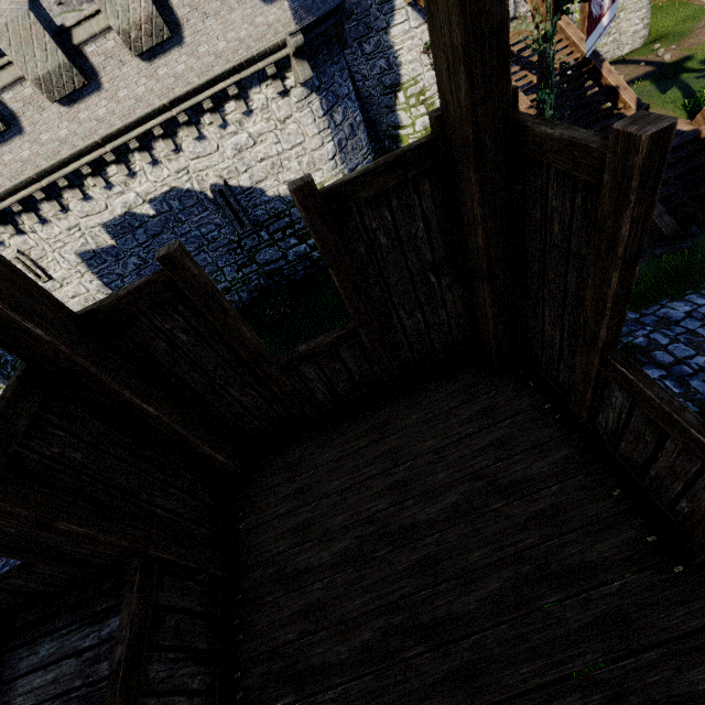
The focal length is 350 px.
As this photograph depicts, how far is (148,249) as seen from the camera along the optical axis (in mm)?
15312

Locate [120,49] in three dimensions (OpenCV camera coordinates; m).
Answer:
(-7.10, -9.30, 10.80)

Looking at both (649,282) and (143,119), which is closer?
(649,282)

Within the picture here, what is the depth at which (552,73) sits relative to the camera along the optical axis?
9383 mm

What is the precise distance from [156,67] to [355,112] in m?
7.62

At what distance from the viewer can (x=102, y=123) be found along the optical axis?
467 inches

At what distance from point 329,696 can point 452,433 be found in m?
2.02

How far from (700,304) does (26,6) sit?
17766mm

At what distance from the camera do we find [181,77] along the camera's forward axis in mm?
11562

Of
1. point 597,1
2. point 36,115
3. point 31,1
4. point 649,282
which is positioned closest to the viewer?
point 649,282

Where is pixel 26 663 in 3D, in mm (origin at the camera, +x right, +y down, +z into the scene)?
(-4152, 3969, 4496)

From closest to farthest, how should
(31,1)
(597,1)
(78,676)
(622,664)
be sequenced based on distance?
(622,664), (78,676), (597,1), (31,1)

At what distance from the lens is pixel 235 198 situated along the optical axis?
14.8m

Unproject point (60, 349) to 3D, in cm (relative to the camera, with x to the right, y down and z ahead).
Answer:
(-175, -2, 211)

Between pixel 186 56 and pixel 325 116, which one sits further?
pixel 325 116

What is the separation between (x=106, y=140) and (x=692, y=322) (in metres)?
17.2

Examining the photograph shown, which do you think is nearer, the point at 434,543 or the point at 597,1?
the point at 434,543

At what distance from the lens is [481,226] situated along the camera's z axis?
226cm

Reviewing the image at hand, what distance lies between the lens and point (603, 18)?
8.58 meters

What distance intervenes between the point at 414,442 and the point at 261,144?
14432 millimetres

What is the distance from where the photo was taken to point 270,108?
13.1 metres

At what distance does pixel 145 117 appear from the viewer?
12016 mm

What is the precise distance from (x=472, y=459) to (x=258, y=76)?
1485cm
